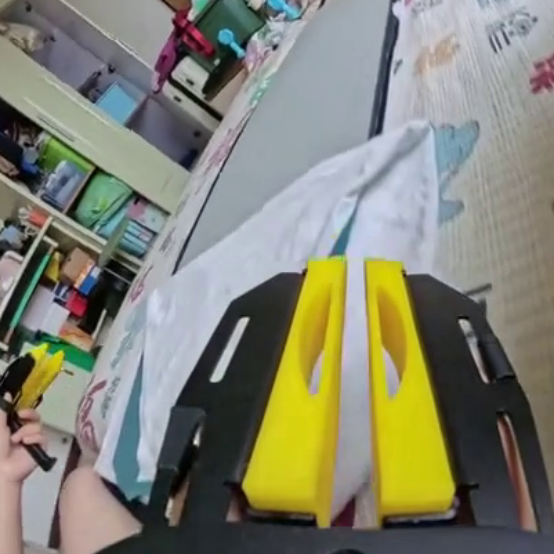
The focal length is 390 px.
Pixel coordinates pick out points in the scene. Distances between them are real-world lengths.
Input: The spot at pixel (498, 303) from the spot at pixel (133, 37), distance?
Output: 3.58 metres
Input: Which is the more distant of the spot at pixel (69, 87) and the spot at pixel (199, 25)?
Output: the spot at pixel (69, 87)
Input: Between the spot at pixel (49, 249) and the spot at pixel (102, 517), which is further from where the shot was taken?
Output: the spot at pixel (49, 249)
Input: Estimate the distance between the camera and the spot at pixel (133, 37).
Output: 2.84 metres
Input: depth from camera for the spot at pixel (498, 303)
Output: 0.22 metres
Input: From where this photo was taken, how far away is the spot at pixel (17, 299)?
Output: 2.61 metres
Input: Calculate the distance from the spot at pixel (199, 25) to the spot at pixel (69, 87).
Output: 1.36 metres
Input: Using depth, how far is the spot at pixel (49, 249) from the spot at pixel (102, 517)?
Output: 2.69 metres
